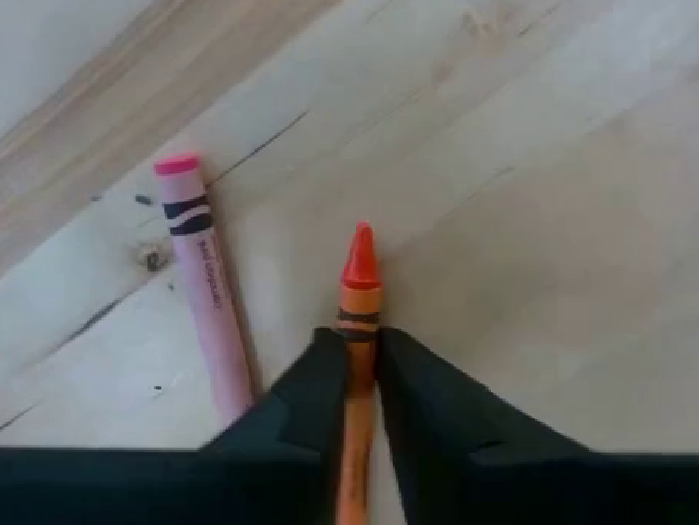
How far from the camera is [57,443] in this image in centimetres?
11.2

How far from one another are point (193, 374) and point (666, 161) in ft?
0.306

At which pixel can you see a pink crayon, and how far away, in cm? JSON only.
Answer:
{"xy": [205, 286], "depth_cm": 9.0}

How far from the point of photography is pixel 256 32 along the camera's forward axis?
75 mm

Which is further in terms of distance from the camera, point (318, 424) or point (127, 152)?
point (127, 152)

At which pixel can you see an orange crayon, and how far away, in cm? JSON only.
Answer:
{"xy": [357, 300], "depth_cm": 8.9}

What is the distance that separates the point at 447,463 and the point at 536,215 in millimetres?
43

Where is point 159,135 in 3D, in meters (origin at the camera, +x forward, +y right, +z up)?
(0.082, -0.032, 0.021)

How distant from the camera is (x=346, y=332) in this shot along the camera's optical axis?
0.093 meters

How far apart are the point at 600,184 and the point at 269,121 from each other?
54 mm

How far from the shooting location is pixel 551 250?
0.087 metres

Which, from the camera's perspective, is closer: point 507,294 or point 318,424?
point 318,424

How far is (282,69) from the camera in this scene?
7.7cm

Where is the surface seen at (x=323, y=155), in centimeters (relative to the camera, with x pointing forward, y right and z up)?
(8.2, -0.4, 1.8)

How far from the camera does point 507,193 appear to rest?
0.273ft

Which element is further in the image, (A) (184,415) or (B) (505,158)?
(A) (184,415)

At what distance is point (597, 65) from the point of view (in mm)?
75

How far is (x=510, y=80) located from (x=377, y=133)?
0.070 ft

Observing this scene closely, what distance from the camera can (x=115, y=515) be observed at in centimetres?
3.4
